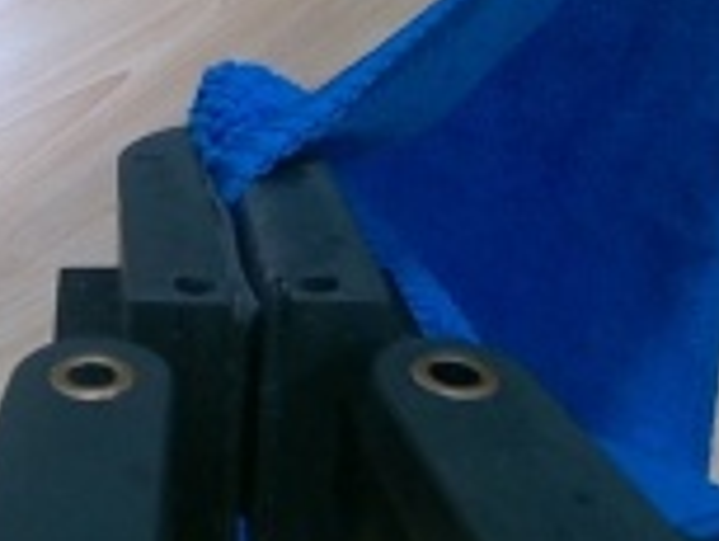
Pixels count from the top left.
| extra depth of the surface at [251, 49] over the surface at [190, 468] (centimetres) | 34.8 |
| estimated depth of the surface at [270, 195] (centimetres) | 10.0 |
| depth of the surface at [148, 538] (centimetres) | 5.8 |
